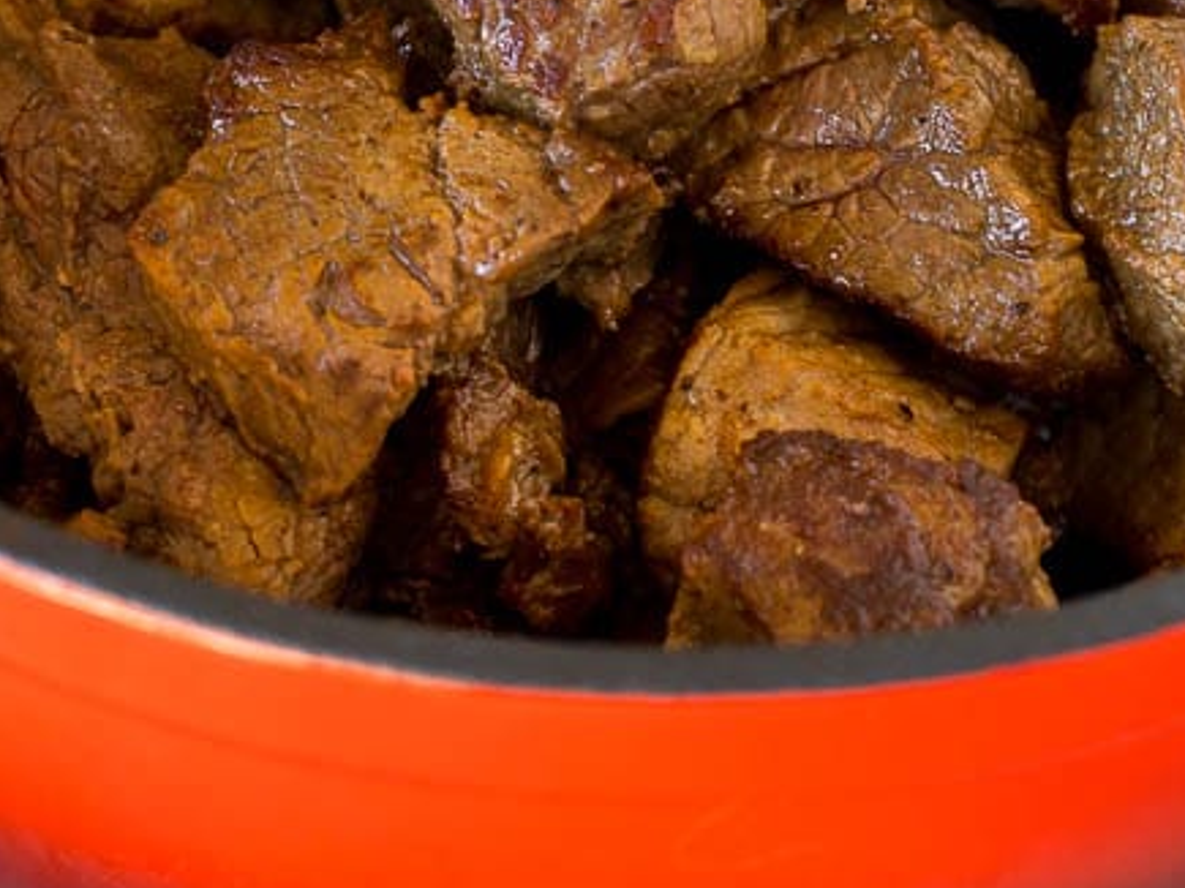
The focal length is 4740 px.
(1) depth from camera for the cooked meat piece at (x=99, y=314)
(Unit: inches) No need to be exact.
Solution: The camera is 18 in from the cooked meat piece at (x=99, y=314).
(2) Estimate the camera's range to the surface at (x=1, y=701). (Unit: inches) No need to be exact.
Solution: I'd say 16 in.
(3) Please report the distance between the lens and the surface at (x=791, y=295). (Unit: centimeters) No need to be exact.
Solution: Maybe 46 cm.
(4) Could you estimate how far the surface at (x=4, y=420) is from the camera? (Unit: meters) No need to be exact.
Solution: Its depth is about 0.47 m.
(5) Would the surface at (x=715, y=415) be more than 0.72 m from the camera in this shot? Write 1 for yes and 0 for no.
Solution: 0
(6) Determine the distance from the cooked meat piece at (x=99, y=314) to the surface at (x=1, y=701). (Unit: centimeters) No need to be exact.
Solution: Approximately 6 cm.
